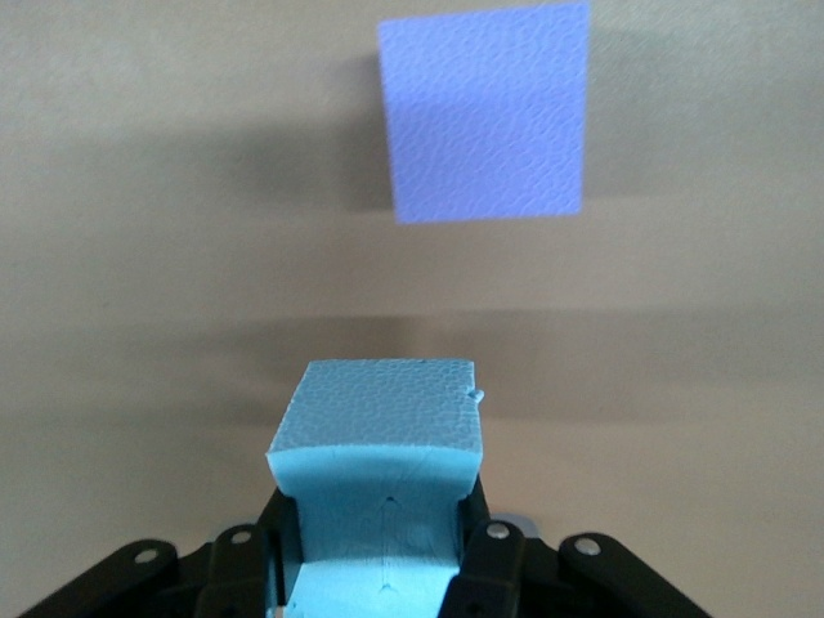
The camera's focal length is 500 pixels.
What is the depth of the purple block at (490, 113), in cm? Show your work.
Physical span ≈ 6.0 cm
Edges: (385, 122), (584, 106)
Span in the image = √((584 - 385)² + (122 - 106)²) = 200 px
Distance from the camera = focal length · physical span / span in the image = 500 · 6.0 / 200 = 15.0 cm
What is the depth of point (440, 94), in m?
0.151
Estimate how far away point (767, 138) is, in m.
0.202
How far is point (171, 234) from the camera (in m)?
0.246
